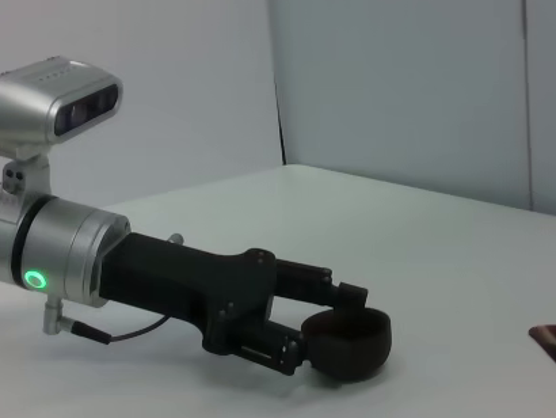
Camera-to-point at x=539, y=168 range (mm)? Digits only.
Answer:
736
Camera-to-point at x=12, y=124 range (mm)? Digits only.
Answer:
443
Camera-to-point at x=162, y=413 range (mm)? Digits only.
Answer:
445
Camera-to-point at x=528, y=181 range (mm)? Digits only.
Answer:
750
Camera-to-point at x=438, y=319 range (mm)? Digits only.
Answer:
531
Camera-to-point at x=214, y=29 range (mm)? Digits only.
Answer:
968
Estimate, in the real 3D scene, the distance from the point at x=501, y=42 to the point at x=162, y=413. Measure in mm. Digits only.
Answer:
469
